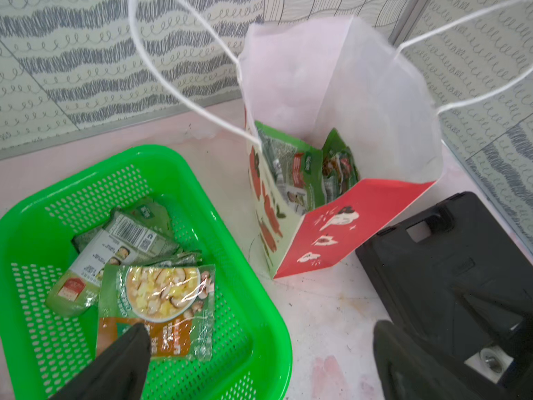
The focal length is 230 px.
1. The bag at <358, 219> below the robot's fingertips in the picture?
no
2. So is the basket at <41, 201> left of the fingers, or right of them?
left
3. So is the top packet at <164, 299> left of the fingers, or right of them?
left
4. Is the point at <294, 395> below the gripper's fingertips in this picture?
yes
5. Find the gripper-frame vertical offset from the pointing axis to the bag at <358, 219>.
down 3.0 cm
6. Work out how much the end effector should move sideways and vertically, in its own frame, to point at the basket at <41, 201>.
left 30.3 cm and down 5.5 cm
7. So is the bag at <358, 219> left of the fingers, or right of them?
right
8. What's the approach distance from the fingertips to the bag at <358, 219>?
13.6 cm
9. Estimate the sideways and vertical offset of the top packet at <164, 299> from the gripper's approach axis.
left 13.6 cm and down 17.2 cm
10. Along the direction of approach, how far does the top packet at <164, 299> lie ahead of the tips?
17.2 cm
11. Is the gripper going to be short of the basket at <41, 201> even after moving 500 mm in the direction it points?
no
